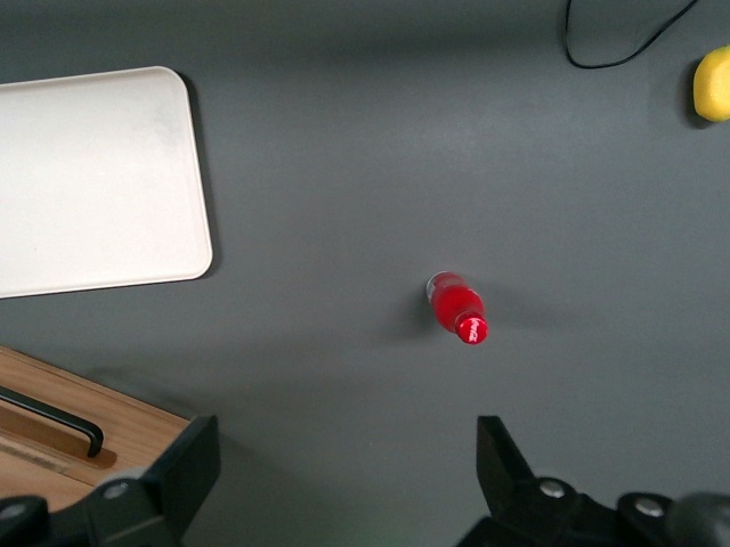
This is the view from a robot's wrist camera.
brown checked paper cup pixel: Brown checked paper cup not visible
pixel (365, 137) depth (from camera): 55.7 centimetres
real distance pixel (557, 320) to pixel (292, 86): 46.3 centimetres
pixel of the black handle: (51, 416)
